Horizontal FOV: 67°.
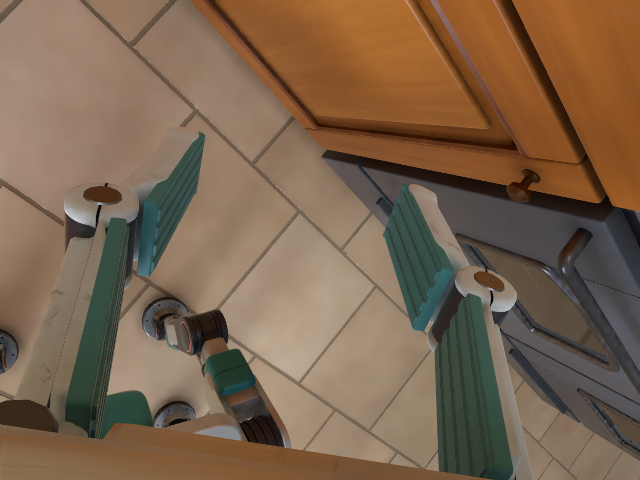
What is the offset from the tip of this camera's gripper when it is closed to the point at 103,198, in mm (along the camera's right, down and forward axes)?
(-45, 2, -54)

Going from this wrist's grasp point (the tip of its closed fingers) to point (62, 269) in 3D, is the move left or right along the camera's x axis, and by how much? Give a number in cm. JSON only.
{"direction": "left", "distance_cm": 4.8}

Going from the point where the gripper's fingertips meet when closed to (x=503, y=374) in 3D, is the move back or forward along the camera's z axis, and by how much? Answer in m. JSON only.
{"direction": "back", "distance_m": 0.068}

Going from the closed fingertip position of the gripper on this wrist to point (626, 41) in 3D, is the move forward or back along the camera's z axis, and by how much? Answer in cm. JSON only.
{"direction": "forward", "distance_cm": 15.5}

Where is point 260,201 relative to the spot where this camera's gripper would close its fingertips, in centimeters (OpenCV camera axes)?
(-12.8, -7.6, 93.5)

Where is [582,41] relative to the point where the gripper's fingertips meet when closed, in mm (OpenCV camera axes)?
(196, -131, 179)

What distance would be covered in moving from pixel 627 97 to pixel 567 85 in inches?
1.84

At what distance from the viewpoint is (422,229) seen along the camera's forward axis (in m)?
0.16

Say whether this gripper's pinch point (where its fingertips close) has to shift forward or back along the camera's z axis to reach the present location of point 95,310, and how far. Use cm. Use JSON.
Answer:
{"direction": "back", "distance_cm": 8.4}

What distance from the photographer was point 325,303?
126.5cm

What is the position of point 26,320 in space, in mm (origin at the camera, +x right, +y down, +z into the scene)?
(-567, 155, 941)

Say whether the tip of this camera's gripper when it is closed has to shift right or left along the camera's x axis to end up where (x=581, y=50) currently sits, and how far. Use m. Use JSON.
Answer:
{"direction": "right", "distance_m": 0.200}

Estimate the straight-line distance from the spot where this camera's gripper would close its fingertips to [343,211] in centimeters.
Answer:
105.1

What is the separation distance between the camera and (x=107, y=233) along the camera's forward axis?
10.9 cm

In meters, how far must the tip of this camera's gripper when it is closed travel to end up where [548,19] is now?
0.29

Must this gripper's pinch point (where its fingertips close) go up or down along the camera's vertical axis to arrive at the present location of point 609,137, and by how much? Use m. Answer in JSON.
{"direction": "up", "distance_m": 0.075}

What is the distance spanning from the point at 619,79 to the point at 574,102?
51 mm

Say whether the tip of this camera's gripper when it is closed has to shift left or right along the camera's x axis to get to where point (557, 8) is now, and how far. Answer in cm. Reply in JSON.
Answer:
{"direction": "right", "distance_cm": 17.4}

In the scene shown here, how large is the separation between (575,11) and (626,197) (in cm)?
21.0

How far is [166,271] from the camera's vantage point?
3.430 feet
